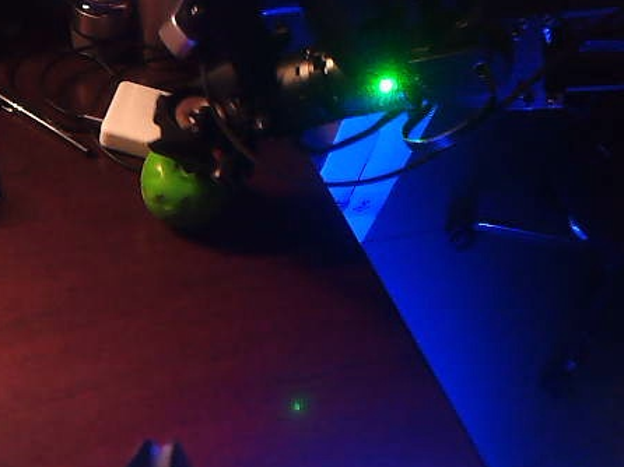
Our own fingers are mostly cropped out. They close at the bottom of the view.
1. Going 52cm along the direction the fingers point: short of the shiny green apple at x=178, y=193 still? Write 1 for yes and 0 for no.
0
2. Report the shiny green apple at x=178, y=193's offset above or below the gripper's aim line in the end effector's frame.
down by 17.5cm
